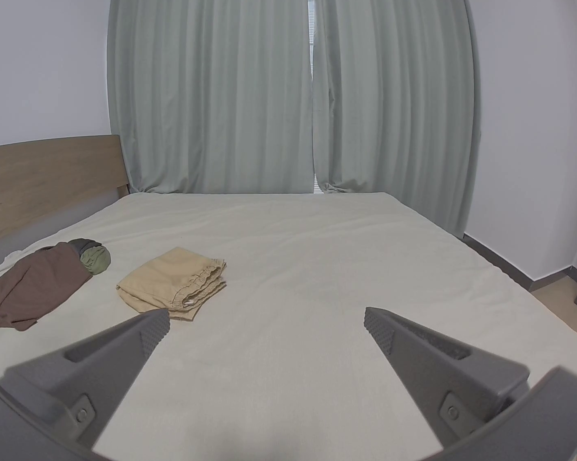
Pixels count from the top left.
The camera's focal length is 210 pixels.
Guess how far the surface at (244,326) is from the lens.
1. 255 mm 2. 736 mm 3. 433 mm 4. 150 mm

3. 433 mm

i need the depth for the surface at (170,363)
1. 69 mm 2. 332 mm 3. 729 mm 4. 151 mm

2. 332 mm

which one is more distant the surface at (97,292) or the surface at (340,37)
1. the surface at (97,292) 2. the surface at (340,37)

2. the surface at (340,37)

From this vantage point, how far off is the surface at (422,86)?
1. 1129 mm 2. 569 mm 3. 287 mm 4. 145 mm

1. 1129 mm

